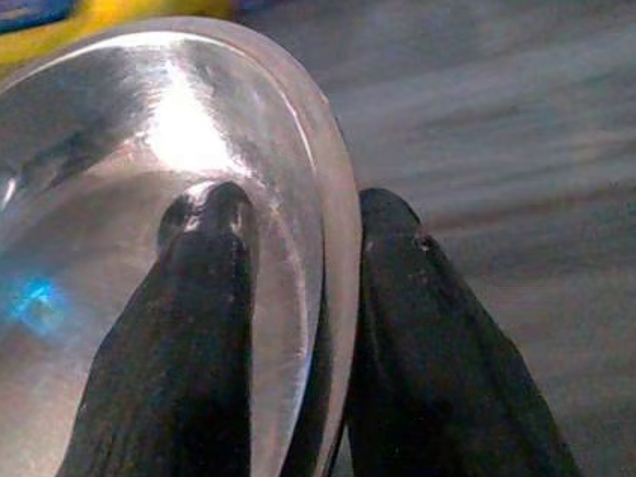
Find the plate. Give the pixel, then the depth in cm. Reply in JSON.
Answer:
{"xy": [62, 295], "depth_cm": 15.9}

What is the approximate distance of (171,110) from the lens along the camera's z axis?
0.493 feet

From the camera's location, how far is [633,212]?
198mm

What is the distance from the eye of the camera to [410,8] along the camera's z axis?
0.417 metres

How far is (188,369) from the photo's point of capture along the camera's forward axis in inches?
2.43

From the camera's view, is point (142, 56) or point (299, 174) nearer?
point (299, 174)

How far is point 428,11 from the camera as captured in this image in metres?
0.402

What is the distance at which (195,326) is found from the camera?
0.065 metres

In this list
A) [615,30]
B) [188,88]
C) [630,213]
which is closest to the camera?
[188,88]

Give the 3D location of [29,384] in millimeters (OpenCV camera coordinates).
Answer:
(-71, 36, 148)

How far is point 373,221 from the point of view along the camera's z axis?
0.083 metres

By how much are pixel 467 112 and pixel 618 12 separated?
125 mm

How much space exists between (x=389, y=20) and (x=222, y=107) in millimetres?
299

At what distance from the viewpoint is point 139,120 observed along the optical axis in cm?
15.7

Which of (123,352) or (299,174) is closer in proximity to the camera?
(123,352)

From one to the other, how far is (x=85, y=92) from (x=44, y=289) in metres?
0.054

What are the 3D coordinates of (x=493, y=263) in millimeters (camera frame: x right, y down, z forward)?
(52, 7, 192)

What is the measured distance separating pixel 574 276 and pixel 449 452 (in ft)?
0.436
